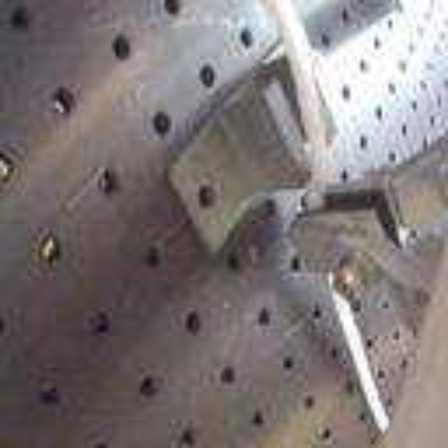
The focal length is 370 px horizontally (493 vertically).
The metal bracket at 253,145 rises 3.0 centimeters from the table.
